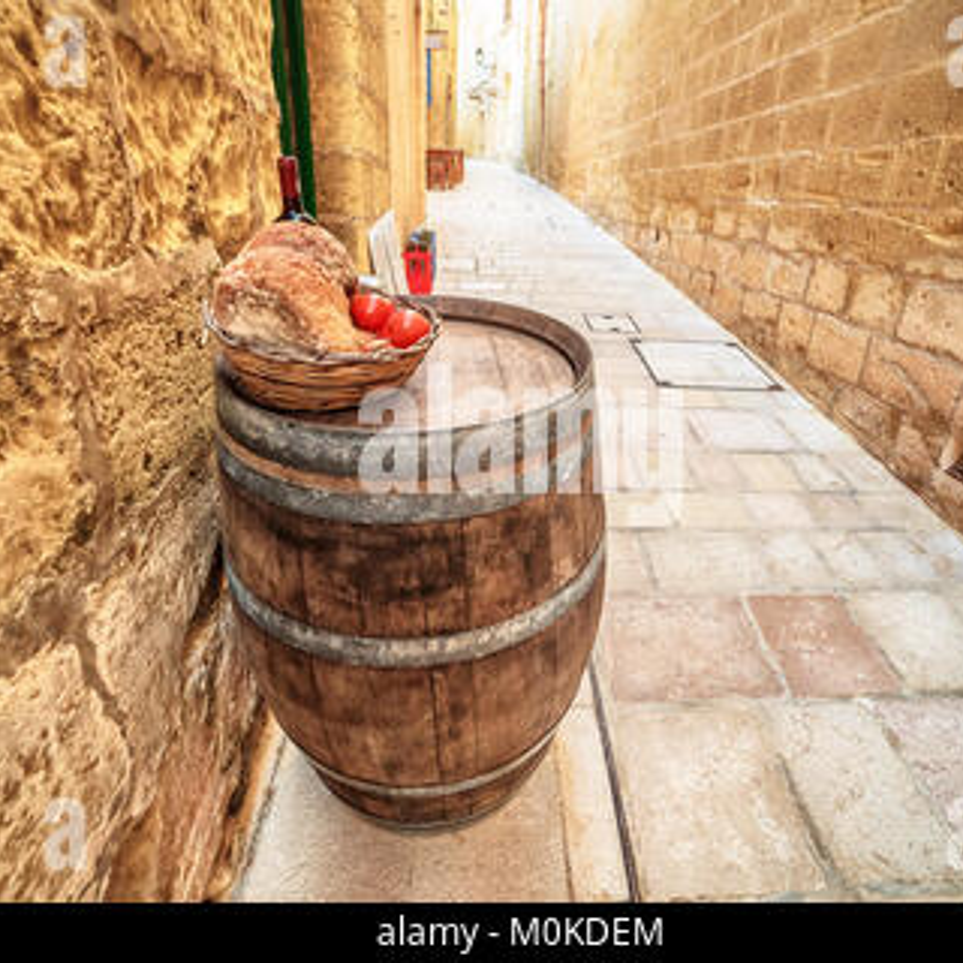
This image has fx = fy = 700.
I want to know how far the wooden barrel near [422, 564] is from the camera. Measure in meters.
About 1.007m from the camera.
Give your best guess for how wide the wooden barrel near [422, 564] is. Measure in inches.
31.7in
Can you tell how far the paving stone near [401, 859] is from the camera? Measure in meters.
The depth is 1.344m.
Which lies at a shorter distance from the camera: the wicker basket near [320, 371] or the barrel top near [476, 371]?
The wicker basket.
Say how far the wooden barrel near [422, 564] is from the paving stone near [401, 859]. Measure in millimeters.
Somewhere around 700mm.
